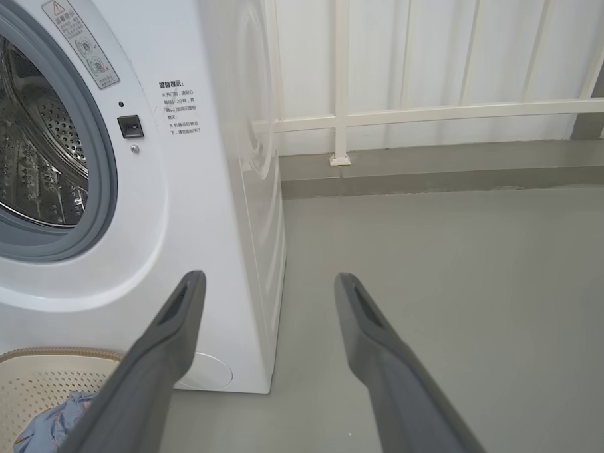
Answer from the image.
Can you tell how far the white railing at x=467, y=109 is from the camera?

Maybe 41.8 inches.

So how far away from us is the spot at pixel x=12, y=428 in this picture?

About 18.2 inches from the camera.

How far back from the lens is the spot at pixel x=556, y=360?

Looks like 22.7 inches.

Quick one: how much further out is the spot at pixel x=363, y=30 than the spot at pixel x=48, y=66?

Just about 28.1 inches.

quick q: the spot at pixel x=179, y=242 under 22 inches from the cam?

Yes

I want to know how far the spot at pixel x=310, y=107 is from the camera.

Approximately 42.7 inches.

